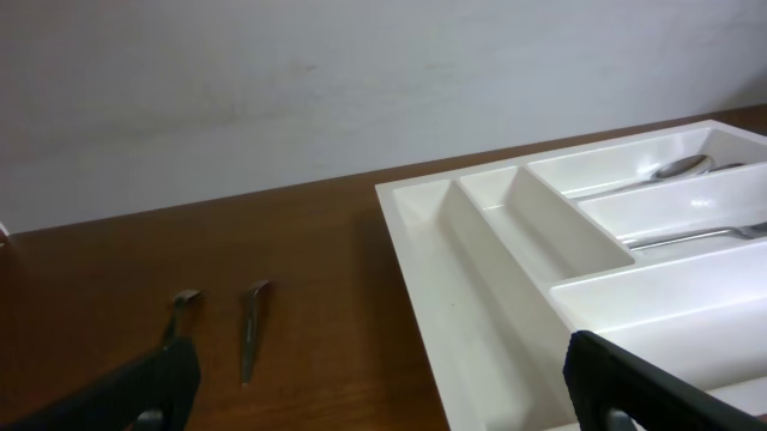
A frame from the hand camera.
the tray at (456, 287) depth (from camera) - 358 millimetres.
TCP lateral offset to the tray at (456, 287) - 65 millimetres right.
